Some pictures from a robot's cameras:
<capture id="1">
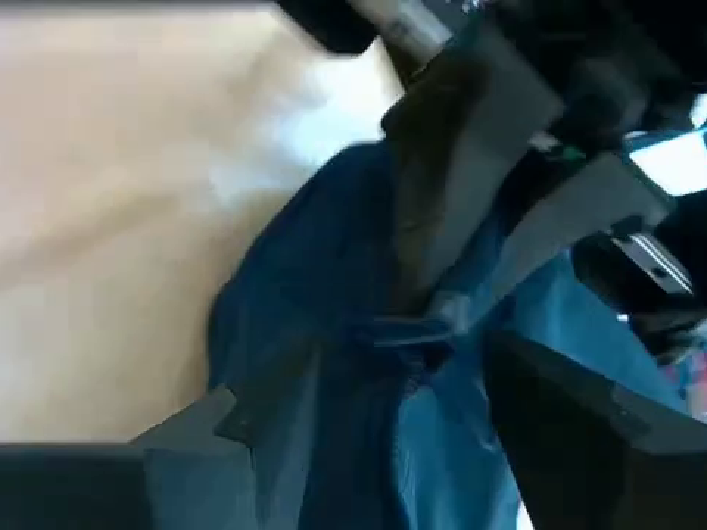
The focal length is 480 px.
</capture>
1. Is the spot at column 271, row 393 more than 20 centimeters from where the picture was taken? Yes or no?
no
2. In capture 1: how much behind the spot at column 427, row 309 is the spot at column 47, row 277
roughly 2.9 centimeters
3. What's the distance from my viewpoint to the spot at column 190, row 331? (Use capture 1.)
roughly 18.1 centimeters
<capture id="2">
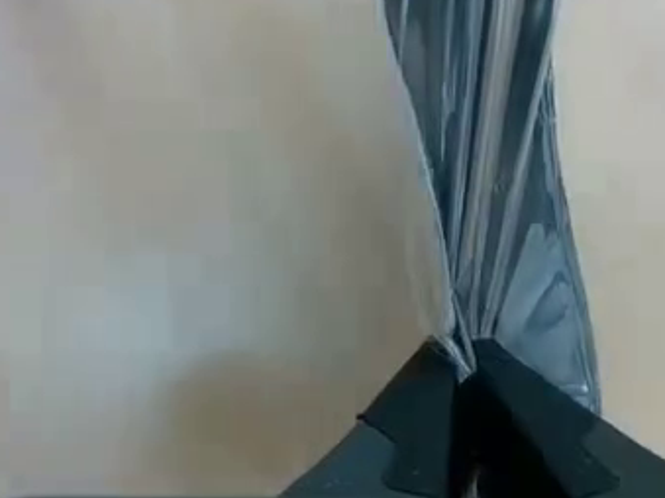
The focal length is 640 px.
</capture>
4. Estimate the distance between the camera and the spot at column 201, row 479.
roughly 14.9 centimeters
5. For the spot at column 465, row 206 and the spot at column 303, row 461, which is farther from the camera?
the spot at column 303, row 461
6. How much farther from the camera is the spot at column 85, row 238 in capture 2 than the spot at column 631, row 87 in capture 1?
3.3 centimeters
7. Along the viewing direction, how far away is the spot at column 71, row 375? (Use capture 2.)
roughly 15.4 centimeters
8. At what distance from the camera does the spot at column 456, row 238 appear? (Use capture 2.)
roughly 10.6 centimeters
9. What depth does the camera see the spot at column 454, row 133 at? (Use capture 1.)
roughly 11.9 centimeters
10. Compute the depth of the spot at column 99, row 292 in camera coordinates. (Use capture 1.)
roughly 15.8 centimeters
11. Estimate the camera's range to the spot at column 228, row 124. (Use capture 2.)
roughly 15.8 centimeters
